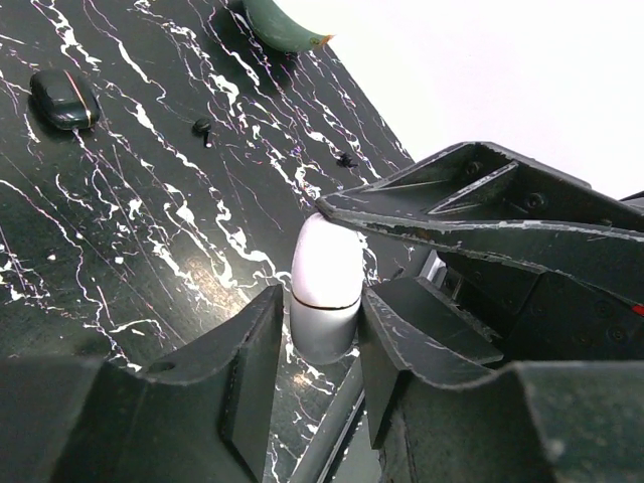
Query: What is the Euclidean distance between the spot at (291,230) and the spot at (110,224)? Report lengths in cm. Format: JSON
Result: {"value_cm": 20}
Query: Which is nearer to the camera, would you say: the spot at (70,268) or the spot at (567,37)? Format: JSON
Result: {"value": "spot at (70,268)"}
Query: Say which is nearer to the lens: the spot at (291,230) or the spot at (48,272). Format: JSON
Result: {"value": "spot at (48,272)"}
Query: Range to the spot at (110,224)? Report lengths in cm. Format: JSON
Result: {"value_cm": 34}
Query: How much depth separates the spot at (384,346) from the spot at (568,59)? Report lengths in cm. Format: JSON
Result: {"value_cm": 49}
